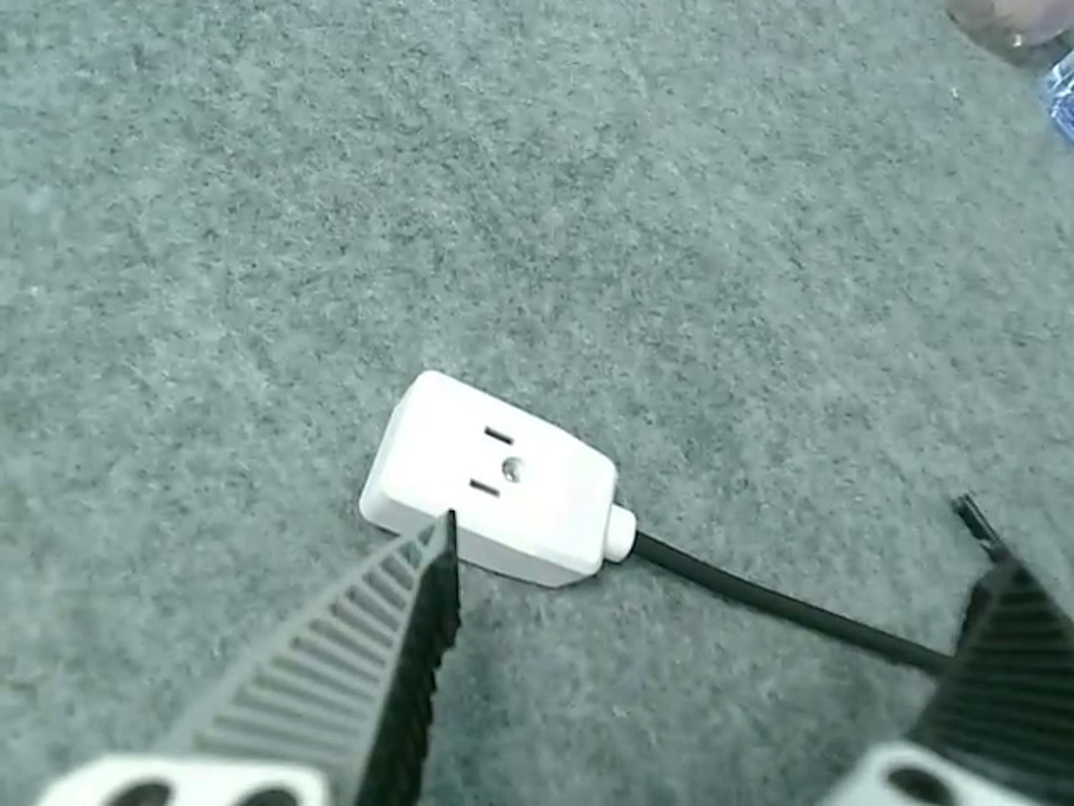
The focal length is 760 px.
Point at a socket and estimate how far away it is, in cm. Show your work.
Pixel: (495, 477)
Edges: (383, 439), (631, 538)
Apparent size = sqrt((631 - 383)**2 + (538 - 439)**2) = 267 px
Real size ~ 5.7 cm
Distance from the camera = focal length * real size / apparent size = 760 * 5.7 / 267 = 16.2 cm
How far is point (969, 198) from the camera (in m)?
0.281
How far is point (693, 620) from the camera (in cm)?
16.9
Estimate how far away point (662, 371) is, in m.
0.197
